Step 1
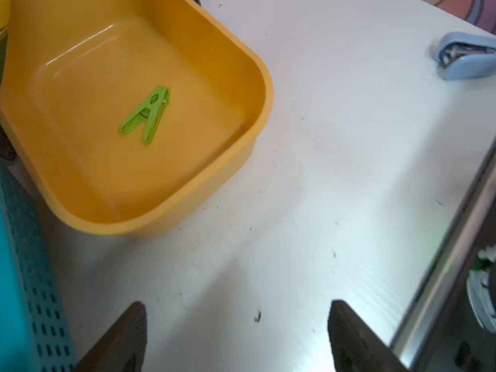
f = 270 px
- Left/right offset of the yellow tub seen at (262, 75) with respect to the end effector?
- Right by 1.8 centimetres.
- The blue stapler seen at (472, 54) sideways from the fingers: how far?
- Right by 22.5 centimetres.
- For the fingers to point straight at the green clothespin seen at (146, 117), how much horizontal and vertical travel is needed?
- Left by 8.4 centimetres; up by 1.8 centimetres.
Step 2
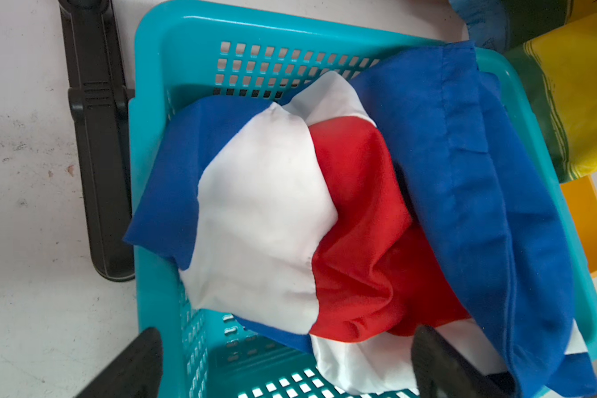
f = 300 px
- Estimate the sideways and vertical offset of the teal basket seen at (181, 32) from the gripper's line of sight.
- Left by 6.5 centimetres; up by 7.8 centimetres.
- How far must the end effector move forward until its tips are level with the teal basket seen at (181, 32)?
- 13.8 centimetres.
